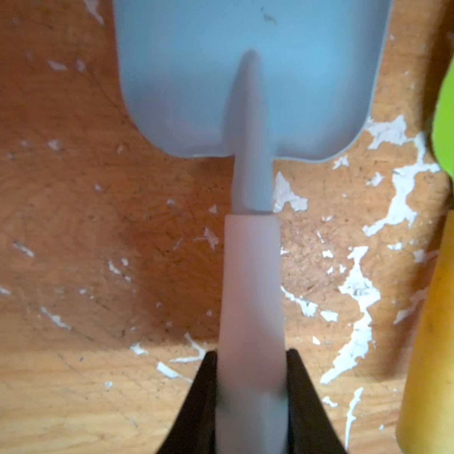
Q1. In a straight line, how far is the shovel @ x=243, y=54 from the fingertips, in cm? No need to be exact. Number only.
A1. 10

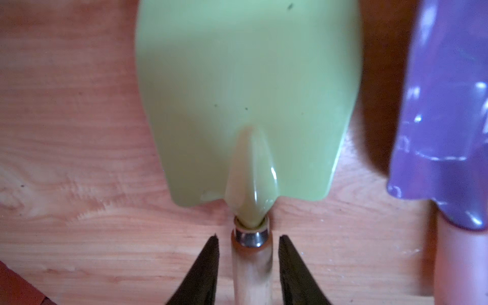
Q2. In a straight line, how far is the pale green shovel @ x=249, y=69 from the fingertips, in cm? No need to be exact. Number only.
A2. 8

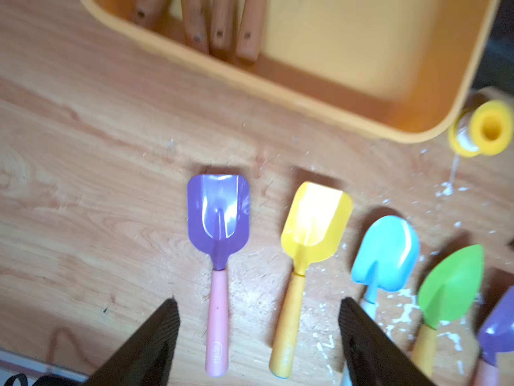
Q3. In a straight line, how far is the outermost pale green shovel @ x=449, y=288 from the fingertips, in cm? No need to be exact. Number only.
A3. 31

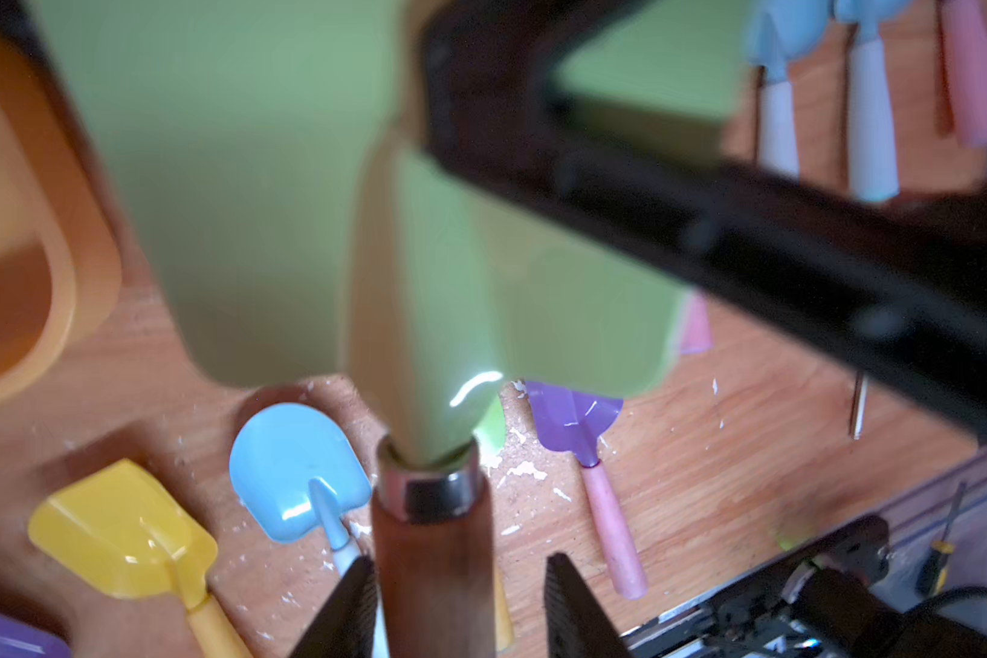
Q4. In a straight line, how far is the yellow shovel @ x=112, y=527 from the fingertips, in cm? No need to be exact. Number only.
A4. 25

